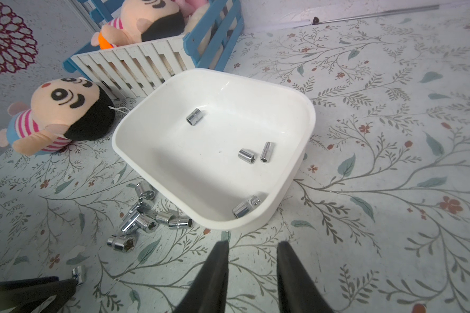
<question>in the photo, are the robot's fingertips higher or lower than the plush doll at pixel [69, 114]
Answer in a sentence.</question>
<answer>The robot's fingertips are lower in the photo.</answer>
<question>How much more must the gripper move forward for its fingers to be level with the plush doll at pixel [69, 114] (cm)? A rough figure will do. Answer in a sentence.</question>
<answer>Along where the gripper points, the separation between its tips and the plush doll at pixel [69, 114] is 23 cm.</answer>
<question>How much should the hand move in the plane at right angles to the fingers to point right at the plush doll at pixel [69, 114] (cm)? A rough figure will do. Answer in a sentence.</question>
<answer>To point right at the plush doll at pixel [69, 114], I need to shift 31 cm to the left and 1 cm up.</answer>
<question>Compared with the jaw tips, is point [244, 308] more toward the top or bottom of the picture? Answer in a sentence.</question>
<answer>Point [244, 308] is nearer the bottom of the picture than the jaw tips.</answer>
